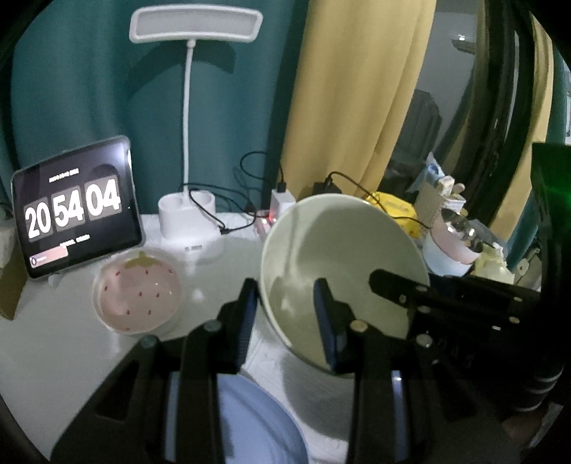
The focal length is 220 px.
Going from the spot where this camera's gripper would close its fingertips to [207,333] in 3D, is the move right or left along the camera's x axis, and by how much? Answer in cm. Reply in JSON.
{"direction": "left", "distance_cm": 2.8}

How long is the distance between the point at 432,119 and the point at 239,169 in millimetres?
1006

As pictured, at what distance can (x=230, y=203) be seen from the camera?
1.308ft

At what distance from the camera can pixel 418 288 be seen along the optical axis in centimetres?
10.8

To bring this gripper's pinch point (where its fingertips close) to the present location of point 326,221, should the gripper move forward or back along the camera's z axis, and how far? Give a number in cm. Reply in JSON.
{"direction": "forward", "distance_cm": 3.3}

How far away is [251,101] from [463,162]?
3.673 ft

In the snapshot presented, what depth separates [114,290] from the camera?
0.202m

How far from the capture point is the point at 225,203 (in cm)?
39.5

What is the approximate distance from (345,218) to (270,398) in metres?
0.165

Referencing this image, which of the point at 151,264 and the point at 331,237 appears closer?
the point at 331,237

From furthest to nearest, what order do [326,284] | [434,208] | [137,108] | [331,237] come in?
[434,208] → [137,108] → [331,237] → [326,284]

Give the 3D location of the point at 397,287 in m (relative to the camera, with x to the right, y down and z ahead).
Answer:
(0.074, 0.037, 0.125)

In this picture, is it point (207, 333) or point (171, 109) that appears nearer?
point (207, 333)

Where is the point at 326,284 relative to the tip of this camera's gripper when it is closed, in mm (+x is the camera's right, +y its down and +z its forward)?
(22, -7, -22)

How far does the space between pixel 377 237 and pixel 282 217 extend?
8.1cm

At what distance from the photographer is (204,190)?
334 millimetres

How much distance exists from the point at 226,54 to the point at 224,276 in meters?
0.321

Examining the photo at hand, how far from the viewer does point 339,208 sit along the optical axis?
159mm

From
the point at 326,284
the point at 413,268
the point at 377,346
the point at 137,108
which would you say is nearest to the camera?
the point at 377,346

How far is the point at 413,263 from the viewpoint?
139 millimetres

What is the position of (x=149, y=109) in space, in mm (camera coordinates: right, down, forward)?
(-197, -177, 240)

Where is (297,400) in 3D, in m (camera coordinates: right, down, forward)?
(0.014, 0.176, 0.177)

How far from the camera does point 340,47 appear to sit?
0.221 meters

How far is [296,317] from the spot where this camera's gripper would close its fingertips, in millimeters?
34

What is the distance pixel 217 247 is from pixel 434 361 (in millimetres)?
324

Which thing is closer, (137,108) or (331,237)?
(331,237)

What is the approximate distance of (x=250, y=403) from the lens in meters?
0.152
